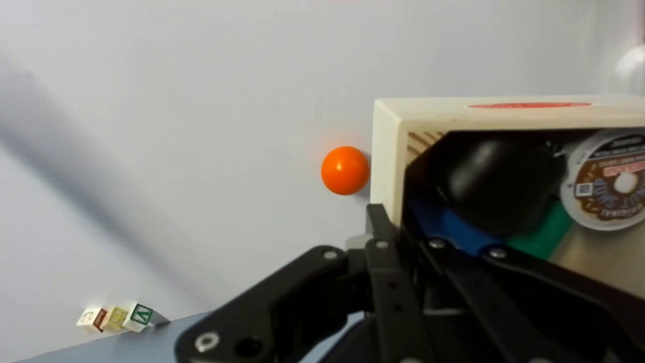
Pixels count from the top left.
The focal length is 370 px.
**Question:** what is distance of the spot at pixel column 187, row 35 to the camera
**Answer:** 33.1 cm

**Question:** I'd like the distance from the camera to the spot at pixel column 578, row 138.
**Answer:** 14.7 cm

**Question:** distance camera the spot at pixel column 2, row 244
**Answer:** 54.5 cm

**Question:** Need the closer of the spot at pixel column 305, row 96 and the spot at pixel column 440, row 341 to the camera.
**Answer:** the spot at pixel column 440, row 341

**Question:** Straight-line distance, the spot at pixel column 305, row 96 to the spot at pixel column 2, row 244?
**Answer:** 52.1 cm

